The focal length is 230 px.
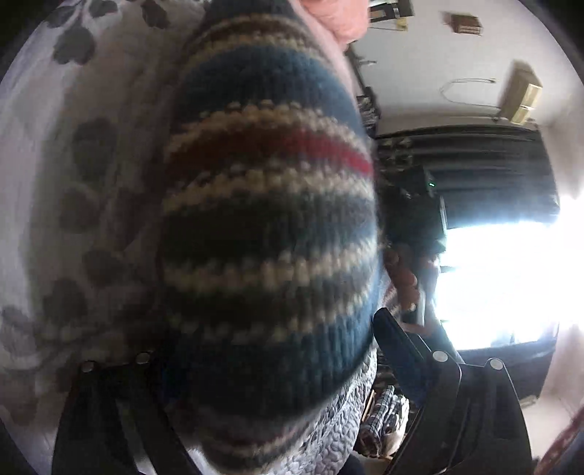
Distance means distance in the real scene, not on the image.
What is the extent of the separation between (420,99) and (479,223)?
1.457 meters

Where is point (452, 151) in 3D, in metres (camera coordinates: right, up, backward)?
(1.770, 1.070, -1.827)

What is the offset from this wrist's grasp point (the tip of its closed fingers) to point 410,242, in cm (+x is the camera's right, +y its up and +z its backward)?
(15.0, 4.4, -12.5)

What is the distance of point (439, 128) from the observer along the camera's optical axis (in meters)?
1.865

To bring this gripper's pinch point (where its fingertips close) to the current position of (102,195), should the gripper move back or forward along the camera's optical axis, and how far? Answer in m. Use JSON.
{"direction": "back", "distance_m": 0.079}

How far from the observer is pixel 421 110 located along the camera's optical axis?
1.891 meters

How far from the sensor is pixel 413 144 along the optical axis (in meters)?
2.048

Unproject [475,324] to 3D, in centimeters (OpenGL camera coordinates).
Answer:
(230.2, -94.3, -197.8)

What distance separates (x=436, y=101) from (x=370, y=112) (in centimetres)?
89.9

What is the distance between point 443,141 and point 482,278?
5.392 ft

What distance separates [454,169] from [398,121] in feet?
2.860

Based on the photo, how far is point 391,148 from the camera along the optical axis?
217.3cm

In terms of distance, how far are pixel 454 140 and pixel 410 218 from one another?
8.435ft

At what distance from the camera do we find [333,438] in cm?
24.0

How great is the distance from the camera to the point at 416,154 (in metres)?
2.047

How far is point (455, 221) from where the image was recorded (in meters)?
1.867

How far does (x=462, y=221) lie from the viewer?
182.4 centimetres

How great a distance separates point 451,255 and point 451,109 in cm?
173.2

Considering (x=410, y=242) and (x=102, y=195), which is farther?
(x=410, y=242)

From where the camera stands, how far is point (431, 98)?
163.5 cm

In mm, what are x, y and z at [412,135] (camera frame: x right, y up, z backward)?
(1369, 1282, -2035)
